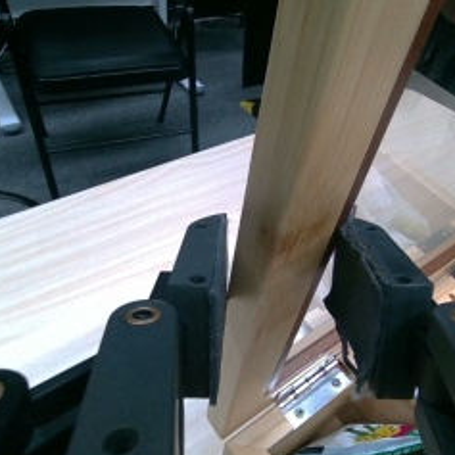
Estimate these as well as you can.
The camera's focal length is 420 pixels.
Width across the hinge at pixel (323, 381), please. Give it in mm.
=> 16 mm
